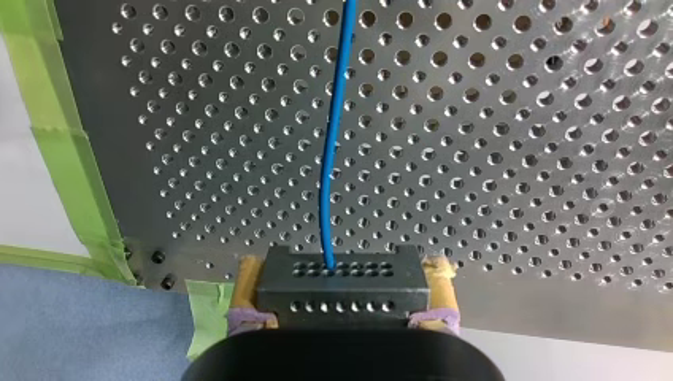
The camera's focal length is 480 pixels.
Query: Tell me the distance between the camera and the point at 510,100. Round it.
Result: roughly 11 inches
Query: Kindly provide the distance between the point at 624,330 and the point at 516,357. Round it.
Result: roughly 3 inches
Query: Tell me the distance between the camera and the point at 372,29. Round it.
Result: roughly 10 inches
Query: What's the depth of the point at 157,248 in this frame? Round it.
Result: roughly 16 inches
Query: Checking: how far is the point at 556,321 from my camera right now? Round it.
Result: roughly 14 inches
